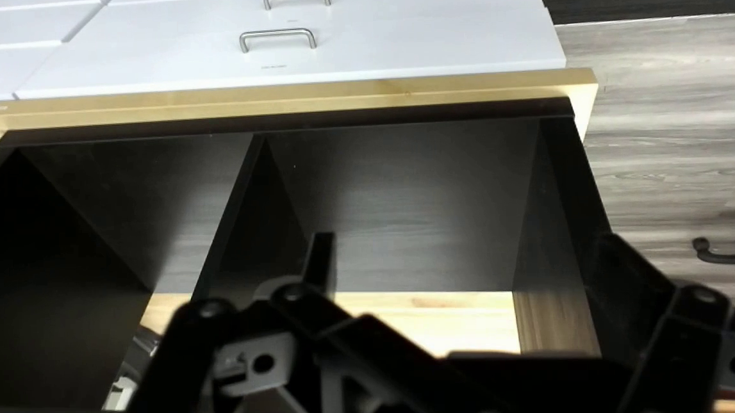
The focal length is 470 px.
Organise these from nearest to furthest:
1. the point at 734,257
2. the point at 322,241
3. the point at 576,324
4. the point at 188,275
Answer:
the point at 322,241 < the point at 576,324 < the point at 188,275 < the point at 734,257

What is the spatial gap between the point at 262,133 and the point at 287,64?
0.122 metres

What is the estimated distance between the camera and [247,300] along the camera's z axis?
0.536 metres

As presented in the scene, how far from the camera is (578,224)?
44.6cm

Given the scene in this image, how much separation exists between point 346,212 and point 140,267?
431mm

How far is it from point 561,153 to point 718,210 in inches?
77.66

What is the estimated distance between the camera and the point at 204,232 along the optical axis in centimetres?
77.4

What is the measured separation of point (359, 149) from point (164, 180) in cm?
29.4

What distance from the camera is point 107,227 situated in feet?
2.564

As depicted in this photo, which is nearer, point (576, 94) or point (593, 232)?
point (593, 232)

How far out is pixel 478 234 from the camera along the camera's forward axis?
0.720 m

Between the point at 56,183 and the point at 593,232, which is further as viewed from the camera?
the point at 56,183

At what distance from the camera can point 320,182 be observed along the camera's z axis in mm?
658

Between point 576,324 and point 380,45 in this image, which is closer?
point 576,324

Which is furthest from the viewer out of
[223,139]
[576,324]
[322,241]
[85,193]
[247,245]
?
[85,193]

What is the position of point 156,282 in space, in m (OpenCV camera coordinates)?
(-0.404, 0.145, 0.910)

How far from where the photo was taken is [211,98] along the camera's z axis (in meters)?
0.627

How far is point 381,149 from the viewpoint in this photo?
604 millimetres

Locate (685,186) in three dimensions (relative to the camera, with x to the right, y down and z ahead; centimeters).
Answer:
(130.0, -8.4, 190.0)

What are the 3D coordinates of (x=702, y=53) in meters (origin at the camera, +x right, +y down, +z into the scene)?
(1.043, -0.477, 1.441)

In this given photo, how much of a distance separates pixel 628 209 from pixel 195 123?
197.2cm

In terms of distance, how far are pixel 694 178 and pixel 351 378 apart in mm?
2220

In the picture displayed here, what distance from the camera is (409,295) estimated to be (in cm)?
87.8
